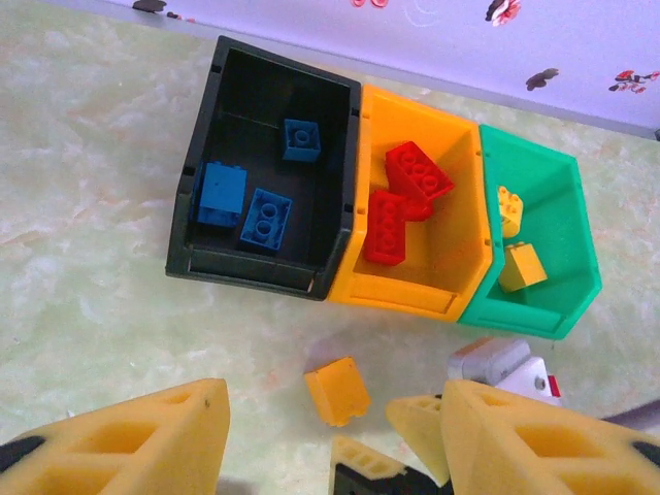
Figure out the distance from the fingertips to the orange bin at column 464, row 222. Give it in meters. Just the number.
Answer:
0.288
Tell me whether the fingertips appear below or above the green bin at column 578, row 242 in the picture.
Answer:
below
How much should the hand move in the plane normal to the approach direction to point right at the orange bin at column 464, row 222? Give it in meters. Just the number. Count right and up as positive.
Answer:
[0.111, -0.081]
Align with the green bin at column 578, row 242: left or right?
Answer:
right
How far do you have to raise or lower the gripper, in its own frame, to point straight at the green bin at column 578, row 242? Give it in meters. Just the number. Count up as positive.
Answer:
-0.110
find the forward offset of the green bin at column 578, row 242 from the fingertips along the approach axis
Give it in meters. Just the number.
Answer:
0.271
